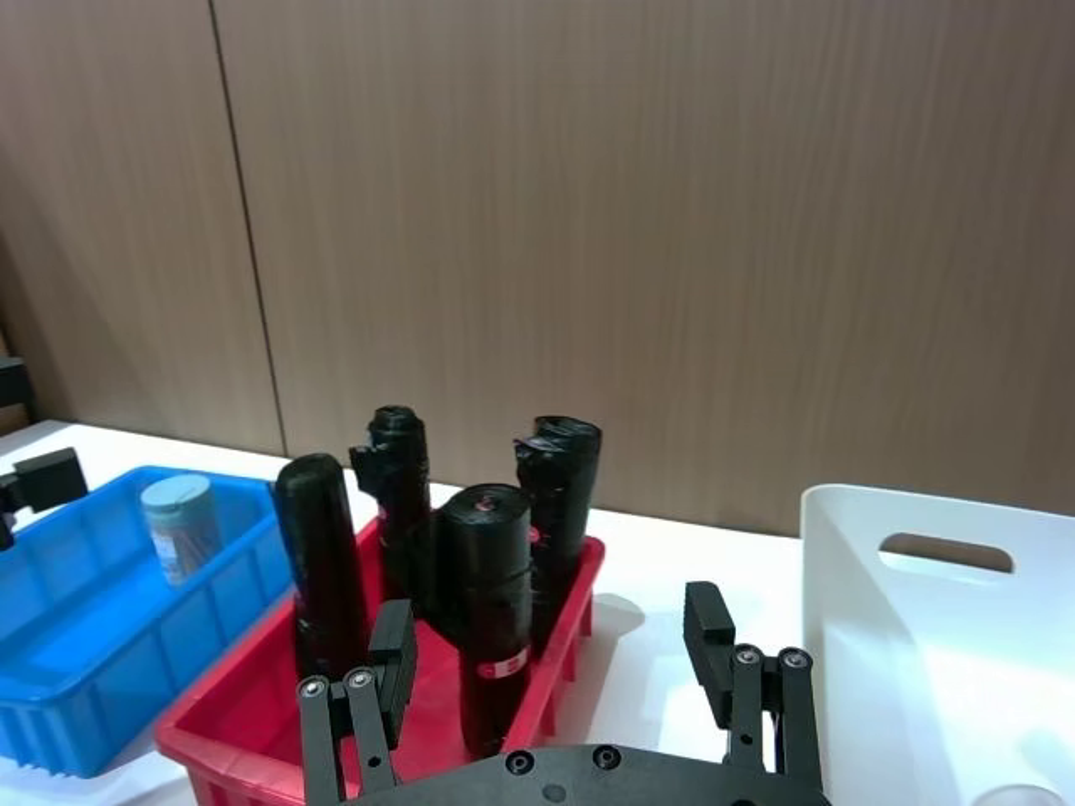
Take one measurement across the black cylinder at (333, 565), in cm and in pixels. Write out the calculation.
Actual size ≈ 3.6 cm
Opposite edges: (292, 571), (357, 562)
Apparent size = √((357 − 292)² + (571 − 562)²) = 66 px
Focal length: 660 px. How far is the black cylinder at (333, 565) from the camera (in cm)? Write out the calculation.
Depth = focal length × actual size / apparent size = 660 × 3.6 / 66 = 36.0 cm
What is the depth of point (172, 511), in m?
0.50
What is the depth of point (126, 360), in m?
0.80
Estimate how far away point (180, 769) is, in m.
0.38
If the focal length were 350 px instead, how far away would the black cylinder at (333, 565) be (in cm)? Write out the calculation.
Depth = focal length × actual size / apparent size = 350 × 3.6 / 66 = 19.1 cm
